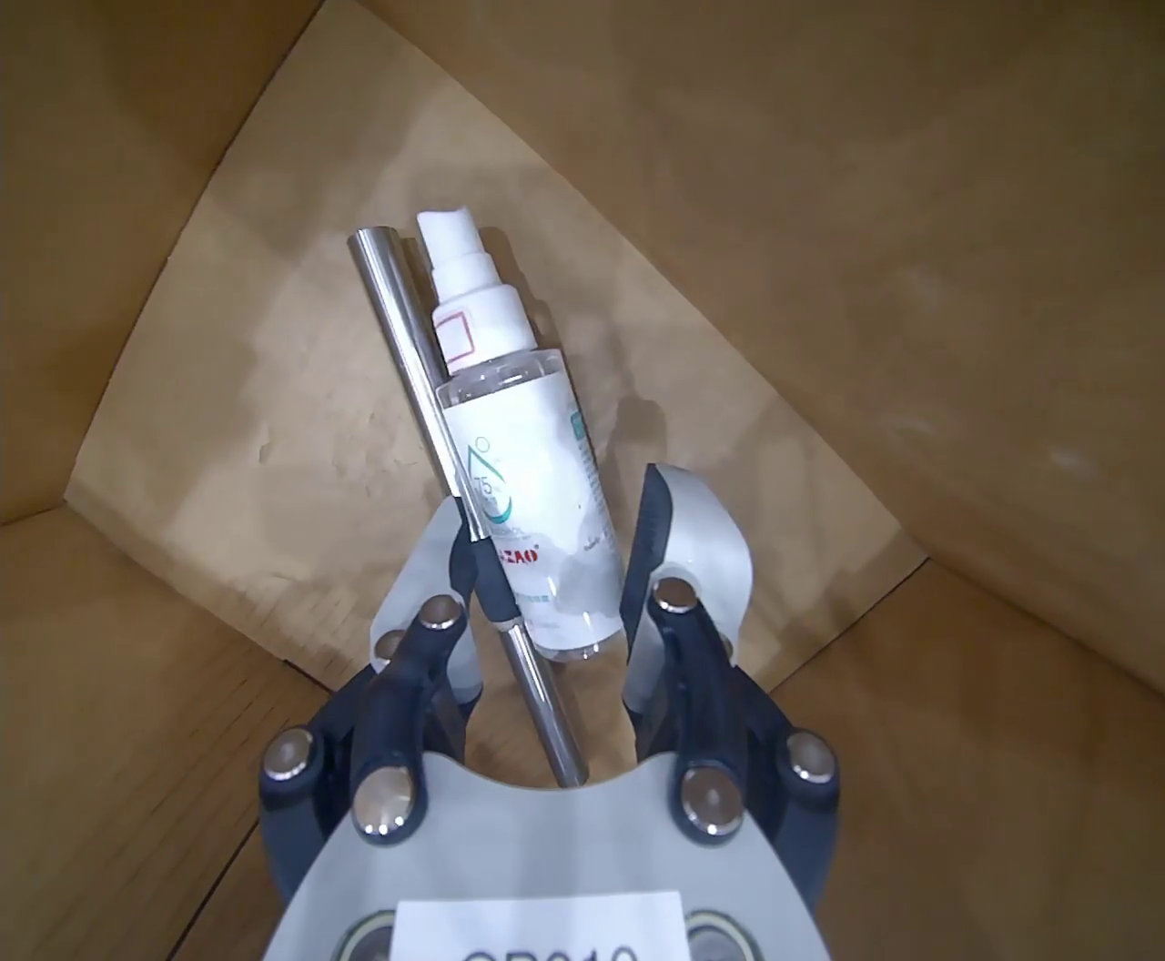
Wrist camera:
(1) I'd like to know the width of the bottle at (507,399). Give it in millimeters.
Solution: 39
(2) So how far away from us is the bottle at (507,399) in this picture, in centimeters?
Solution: 12.5
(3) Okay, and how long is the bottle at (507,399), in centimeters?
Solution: 14.6
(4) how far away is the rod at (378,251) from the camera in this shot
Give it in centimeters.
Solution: 13.5
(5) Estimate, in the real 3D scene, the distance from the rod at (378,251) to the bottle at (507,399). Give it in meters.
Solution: 0.067
